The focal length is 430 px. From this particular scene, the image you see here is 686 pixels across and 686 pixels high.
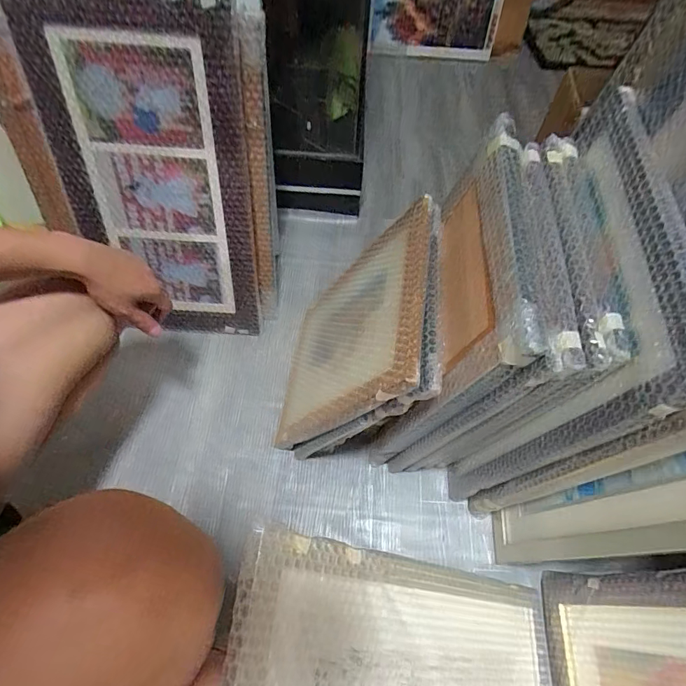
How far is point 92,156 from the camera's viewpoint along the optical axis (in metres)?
0.690

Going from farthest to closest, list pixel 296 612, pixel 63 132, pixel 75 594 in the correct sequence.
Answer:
pixel 63 132
pixel 296 612
pixel 75 594

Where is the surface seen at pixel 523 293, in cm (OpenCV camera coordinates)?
(17.4, -4.6, 41.4)

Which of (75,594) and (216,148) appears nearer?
(75,594)

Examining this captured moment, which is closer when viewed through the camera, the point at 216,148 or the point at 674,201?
the point at 674,201

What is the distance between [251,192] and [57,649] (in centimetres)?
64.7

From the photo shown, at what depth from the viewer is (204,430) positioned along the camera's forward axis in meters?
0.760

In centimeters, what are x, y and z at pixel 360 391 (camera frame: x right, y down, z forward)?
(2.2, 6.3, 53.6)

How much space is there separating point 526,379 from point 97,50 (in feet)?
2.270

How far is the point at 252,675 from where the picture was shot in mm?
305

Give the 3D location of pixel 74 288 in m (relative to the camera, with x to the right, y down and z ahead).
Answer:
(-0.314, -0.061, 0.517)

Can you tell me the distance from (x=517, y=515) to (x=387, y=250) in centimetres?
44.8

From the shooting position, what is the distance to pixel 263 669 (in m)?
0.312

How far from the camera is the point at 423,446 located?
62.3cm

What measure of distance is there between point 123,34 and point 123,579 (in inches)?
26.48

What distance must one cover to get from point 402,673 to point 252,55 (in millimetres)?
776

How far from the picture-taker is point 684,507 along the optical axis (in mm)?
400

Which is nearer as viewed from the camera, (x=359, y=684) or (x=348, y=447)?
(x=359, y=684)

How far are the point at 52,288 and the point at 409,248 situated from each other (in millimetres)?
439

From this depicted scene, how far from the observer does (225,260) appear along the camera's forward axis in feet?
2.546

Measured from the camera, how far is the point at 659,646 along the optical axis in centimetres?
44.3

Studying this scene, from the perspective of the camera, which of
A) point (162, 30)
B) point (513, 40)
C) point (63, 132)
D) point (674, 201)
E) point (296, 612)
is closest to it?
point (296, 612)

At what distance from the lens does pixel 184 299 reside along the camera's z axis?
2.692ft
